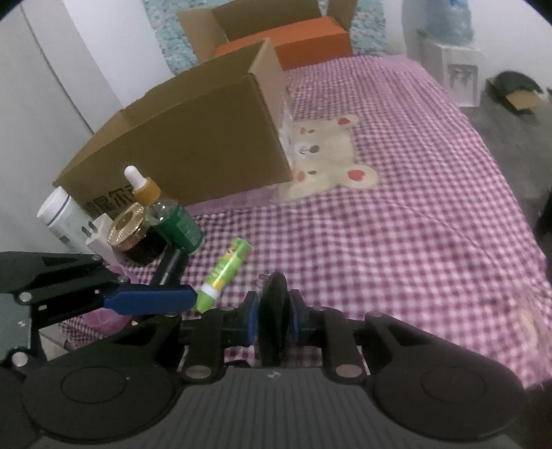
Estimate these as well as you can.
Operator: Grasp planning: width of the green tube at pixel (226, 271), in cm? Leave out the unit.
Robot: 1.6
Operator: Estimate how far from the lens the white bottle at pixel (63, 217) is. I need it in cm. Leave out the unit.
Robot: 22.7
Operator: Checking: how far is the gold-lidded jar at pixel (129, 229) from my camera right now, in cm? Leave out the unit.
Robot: 21.7
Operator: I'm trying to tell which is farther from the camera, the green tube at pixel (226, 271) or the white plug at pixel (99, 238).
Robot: white plug
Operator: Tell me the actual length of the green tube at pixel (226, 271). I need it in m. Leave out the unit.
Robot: 0.065
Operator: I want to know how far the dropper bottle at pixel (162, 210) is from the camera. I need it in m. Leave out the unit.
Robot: 0.192
